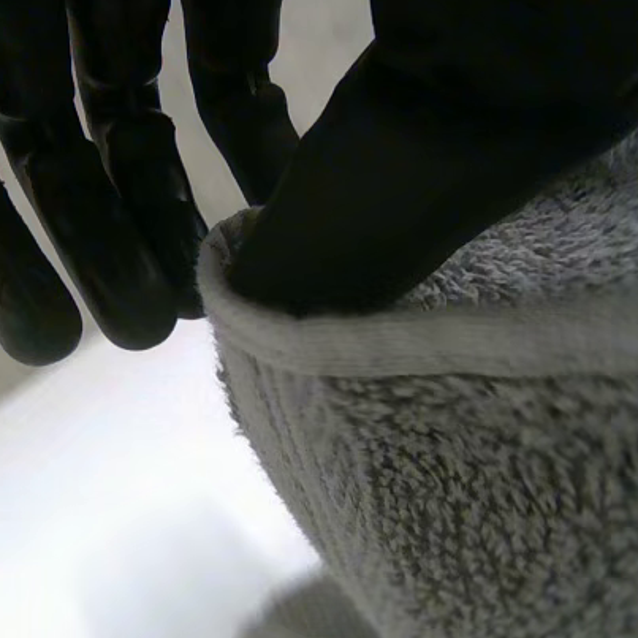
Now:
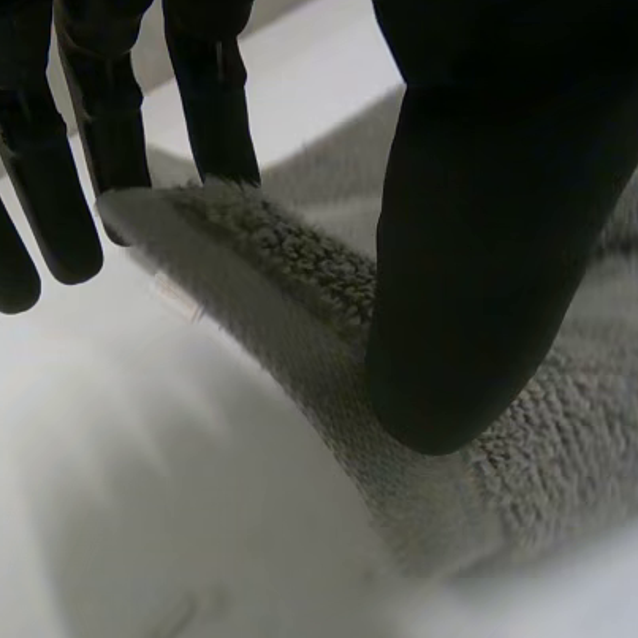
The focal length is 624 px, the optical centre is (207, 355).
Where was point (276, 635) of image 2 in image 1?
out of view
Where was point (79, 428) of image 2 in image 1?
out of view
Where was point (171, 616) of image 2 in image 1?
out of view
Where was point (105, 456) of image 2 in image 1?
out of view
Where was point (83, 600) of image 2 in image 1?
out of view
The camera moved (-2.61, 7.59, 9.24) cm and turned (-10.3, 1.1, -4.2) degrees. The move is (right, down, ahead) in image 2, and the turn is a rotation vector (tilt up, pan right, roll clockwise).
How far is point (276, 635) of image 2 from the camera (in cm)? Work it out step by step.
In image 1: out of view, so can't triangulate
Depth ≈ 16.8 cm
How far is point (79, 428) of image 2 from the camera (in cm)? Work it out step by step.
In image 1: out of view, so can't triangulate
Depth ≈ 26.0 cm
